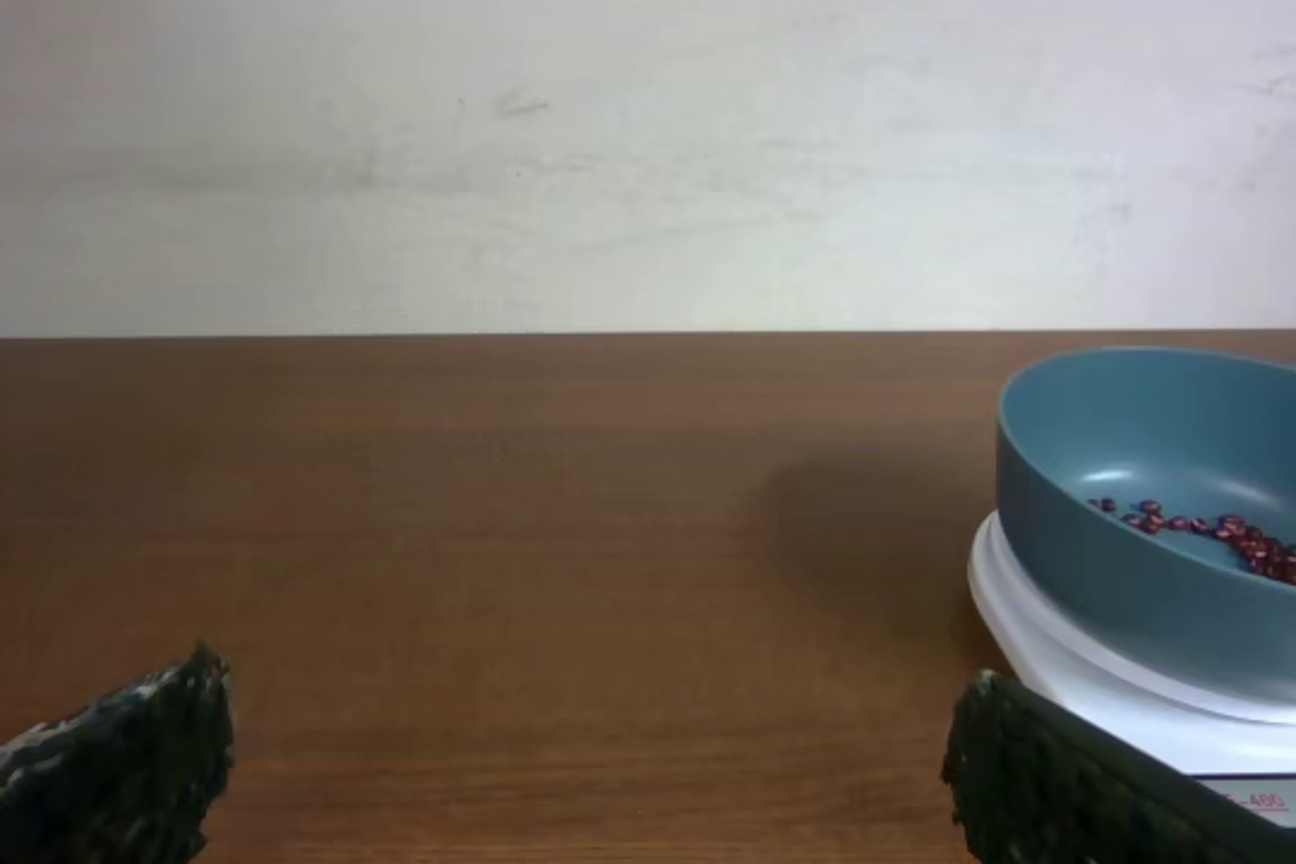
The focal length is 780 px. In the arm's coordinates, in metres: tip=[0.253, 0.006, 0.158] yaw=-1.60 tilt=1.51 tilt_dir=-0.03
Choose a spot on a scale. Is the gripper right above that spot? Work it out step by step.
Scale: at (1278, 754)
Spot straight below the gripper: below the picture
Offset right in the picture: about 0.224 m
Offset up in the picture: about 0.107 m
Picture right, in the arm's axes = (cos(yaw), sin(yaw)) = (cos(-1.60), sin(-1.60)) = (-0.029, -1.000)
Picture up, in the arm's axes = (-sin(yaw), cos(yaw)) = (1.000, -0.029)
Move = offset right * picture right + offset up * picture up = 0.224 * (-0.029, -1.000) + 0.107 * (1.000, -0.029) = (0.101, -0.227) m
Target = tip + move = (0.253, 0.006) + (0.101, -0.227) = (0.354, -0.221) m
Distance to move = sqrt(0.101^2 + (-0.227)^2) = 0.248 m
Lined up (within 0.02 m)? 0.248 >= 0.02, so no
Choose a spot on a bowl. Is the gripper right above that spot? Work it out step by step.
Bowl: at (1218, 433)
Spot straight below the gripper: below the picture
Offset right in the picture: about 0.275 m
Offset up in the picture: about 0.238 m
Picture right, in the arm's axes = (cos(yaw), sin(yaw)) = (cos(-1.60), sin(-1.60)) = (-0.029, -1.000)
Picture up, in the arm's axes = (-sin(yaw), cos(yaw)) = (1.000, -0.029)
Move = offset right * picture right + offset up * picture up = 0.275 * (-0.029, -1.000) + 0.238 * (1.000, -0.029) = (0.230, -0.282) m
Target = tip + move = (0.253, 0.006) + (0.230, -0.282) = (0.483, -0.276) m
Distance to move = sqrt(0.230^2 + (-0.282)^2) = 0.364 m
Lined up (within 0.02 m)? 0.364 >= 0.02, so no
